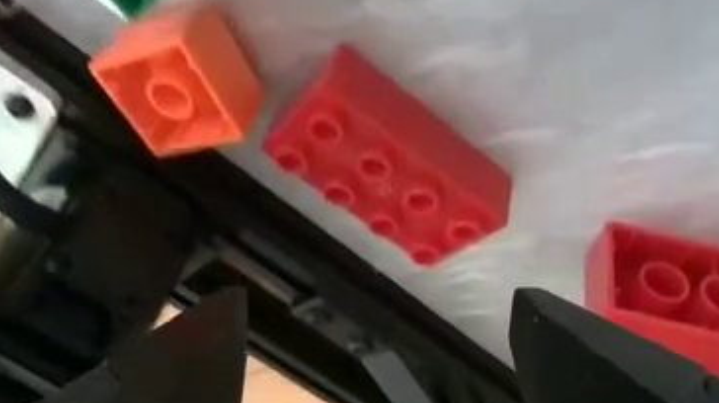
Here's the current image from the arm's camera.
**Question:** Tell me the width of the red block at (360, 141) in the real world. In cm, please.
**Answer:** 3.4

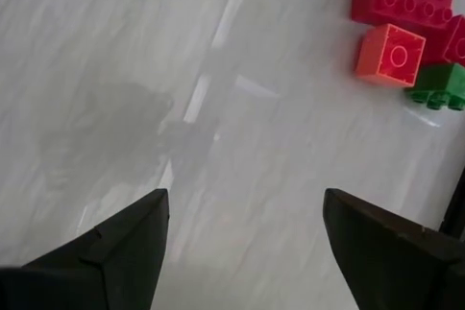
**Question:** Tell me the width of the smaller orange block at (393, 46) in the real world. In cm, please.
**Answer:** 3.9

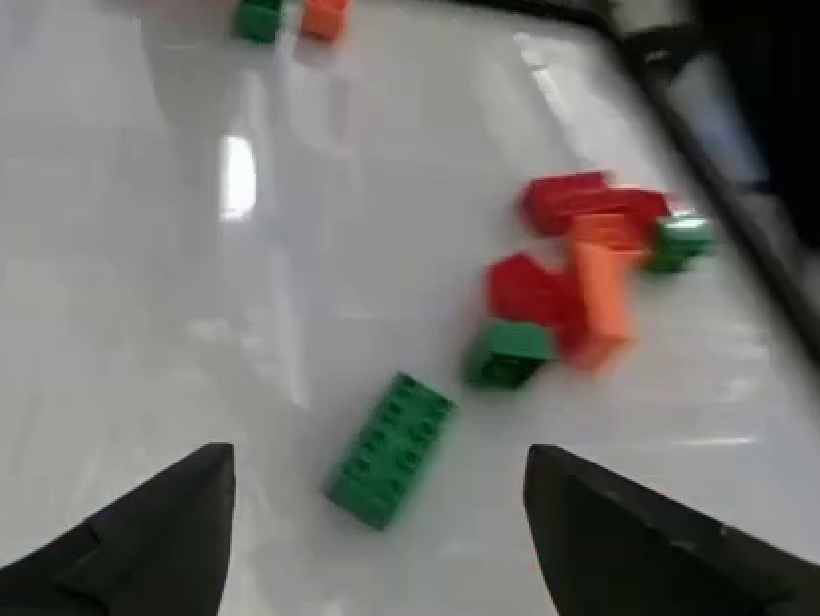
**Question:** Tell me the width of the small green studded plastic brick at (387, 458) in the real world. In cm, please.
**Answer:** 2.9

